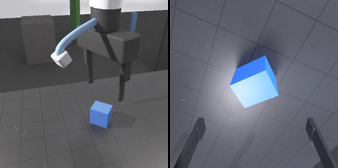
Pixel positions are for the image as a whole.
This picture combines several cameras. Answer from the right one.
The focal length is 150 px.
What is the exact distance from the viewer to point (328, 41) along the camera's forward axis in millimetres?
199

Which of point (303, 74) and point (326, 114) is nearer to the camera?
point (303, 74)

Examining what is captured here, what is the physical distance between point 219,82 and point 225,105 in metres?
0.05

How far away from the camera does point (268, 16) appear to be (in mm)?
188

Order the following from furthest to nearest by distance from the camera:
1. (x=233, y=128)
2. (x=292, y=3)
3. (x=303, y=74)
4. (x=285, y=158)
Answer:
1. (x=285, y=158)
2. (x=233, y=128)
3. (x=303, y=74)
4. (x=292, y=3)

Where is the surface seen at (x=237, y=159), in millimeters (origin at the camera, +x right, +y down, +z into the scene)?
(-38, 172, 339)

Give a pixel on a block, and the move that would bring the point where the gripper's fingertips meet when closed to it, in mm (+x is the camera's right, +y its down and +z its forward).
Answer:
(254, 82), offset (-1, -41, 29)

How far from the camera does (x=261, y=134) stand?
294 millimetres

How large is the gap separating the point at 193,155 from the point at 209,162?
4.1 cm

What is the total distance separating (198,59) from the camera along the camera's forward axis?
221mm

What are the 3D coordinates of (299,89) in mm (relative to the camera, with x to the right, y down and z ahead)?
(73, 8, 238)

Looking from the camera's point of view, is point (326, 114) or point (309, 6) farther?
point (326, 114)

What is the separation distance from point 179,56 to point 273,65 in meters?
0.14

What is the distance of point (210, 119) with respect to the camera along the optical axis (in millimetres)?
280

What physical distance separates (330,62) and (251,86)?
0.12 meters

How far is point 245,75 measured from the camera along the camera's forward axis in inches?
7.29

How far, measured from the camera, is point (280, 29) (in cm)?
19.5

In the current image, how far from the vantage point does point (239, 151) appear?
1.063ft
